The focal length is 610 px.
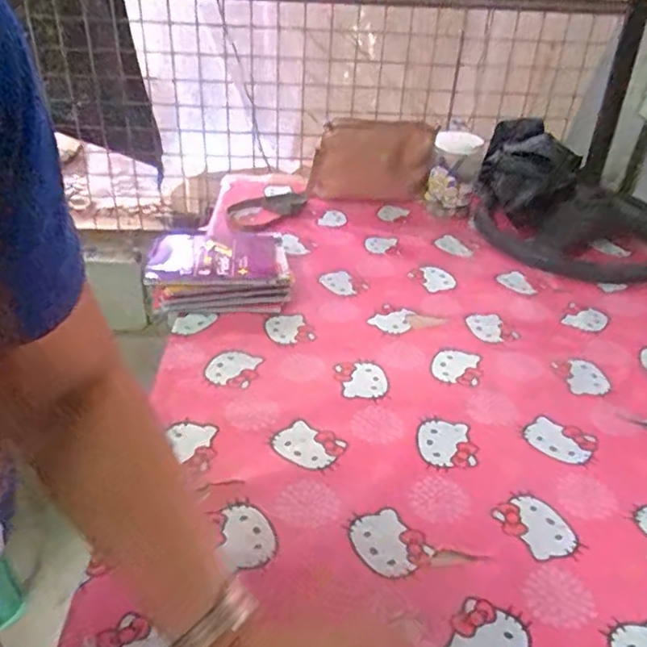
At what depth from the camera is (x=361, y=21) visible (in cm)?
123.4

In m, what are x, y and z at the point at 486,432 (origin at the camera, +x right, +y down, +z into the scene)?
(0.205, 0.137, 0.771)

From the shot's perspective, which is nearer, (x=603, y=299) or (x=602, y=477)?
(x=602, y=477)

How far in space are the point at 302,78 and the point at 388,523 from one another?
0.98 metres

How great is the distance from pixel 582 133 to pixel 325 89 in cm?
55.3

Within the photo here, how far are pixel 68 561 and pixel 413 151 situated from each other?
112.8cm

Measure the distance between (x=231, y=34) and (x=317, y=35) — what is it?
0.588ft

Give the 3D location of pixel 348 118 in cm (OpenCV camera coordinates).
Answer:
(5.4, -43.8, 130.7)

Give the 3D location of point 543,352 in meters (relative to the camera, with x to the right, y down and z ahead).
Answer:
(0.327, 0.044, 0.909)

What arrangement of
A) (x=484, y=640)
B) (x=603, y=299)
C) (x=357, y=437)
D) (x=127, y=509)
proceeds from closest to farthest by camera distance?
(x=127, y=509), (x=484, y=640), (x=357, y=437), (x=603, y=299)

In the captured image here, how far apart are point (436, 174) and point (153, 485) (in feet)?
3.27

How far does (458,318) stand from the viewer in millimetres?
969

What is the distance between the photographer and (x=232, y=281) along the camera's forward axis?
3.109 ft

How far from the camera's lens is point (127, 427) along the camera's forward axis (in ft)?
1.42

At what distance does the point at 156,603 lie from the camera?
39.1cm

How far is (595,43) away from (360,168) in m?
0.52

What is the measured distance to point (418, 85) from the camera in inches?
50.51

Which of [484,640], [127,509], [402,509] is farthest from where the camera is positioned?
[402,509]

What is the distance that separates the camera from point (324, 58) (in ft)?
4.16

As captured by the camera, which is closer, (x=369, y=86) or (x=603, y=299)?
(x=603, y=299)

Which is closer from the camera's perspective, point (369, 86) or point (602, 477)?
point (602, 477)

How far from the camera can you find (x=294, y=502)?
671 mm

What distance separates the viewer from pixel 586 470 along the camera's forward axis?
73.1cm
